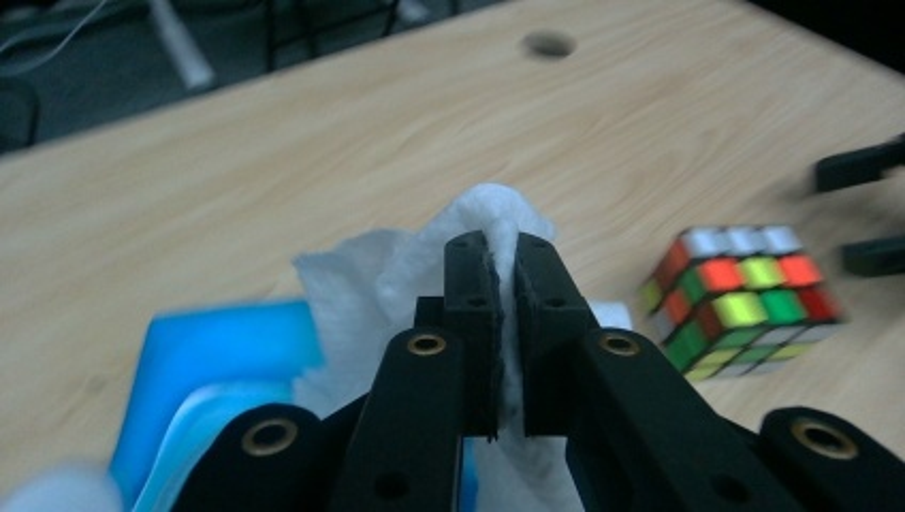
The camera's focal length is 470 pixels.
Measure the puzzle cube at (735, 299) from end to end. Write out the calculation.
Physical size: about 8.0 cm
Edges: (701, 230), (770, 369)
Apparent size = sqrt((770 - 701)^2 + (369 - 230)^2) = 155 px
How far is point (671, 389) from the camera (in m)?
0.062
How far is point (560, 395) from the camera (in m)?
0.080
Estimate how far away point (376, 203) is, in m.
0.302
